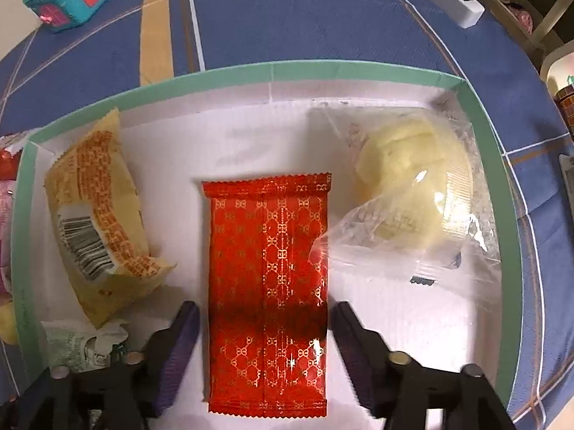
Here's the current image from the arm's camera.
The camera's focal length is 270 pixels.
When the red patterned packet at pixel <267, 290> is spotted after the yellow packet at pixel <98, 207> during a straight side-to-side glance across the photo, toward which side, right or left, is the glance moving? right
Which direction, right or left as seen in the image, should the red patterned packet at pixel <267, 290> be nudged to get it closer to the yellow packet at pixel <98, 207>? left
